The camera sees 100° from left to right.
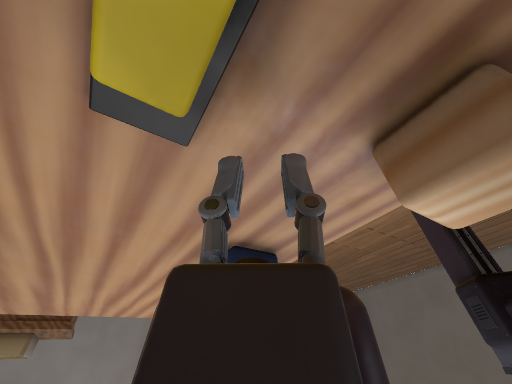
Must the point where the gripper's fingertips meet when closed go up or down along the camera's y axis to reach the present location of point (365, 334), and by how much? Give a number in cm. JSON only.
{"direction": "down", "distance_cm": 4.0}

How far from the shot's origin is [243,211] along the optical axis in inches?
9.44

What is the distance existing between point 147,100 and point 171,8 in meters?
0.032

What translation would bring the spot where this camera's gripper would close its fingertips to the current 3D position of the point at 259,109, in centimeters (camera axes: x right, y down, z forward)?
(-0.1, -4.7, 2.4)

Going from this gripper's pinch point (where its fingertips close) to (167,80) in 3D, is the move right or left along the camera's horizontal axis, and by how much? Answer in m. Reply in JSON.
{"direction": "left", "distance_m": 0.035}

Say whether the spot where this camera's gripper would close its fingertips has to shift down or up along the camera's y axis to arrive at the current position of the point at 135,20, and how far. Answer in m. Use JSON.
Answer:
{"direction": "up", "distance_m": 0.043}

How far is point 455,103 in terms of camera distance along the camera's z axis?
130 millimetres

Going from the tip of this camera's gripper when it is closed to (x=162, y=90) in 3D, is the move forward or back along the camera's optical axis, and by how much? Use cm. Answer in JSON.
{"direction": "back", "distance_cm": 3.9}

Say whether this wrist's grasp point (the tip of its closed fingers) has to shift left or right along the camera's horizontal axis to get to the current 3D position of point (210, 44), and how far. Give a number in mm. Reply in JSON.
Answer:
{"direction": "left", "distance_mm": 18}

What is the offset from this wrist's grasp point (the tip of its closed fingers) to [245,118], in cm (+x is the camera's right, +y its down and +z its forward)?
(-1.1, -4.3, 2.9)

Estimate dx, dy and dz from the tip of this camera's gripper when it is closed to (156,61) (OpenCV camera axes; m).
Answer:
(-0.037, -0.036, -0.047)

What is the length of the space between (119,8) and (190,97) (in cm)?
3.0

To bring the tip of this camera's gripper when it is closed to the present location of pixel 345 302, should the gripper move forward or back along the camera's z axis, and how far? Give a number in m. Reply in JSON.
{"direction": "back", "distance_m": 0.066}

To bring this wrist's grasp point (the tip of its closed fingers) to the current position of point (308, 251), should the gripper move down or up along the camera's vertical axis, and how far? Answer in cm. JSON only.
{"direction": "down", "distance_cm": 2.9}

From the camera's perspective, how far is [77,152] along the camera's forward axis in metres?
0.163

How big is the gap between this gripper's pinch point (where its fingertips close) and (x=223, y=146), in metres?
0.061

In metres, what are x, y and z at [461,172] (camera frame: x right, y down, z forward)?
(0.112, -0.011, 0.119)

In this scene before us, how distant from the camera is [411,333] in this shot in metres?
2.898

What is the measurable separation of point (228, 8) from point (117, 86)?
0.047 meters

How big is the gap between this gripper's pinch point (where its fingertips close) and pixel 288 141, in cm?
6.0
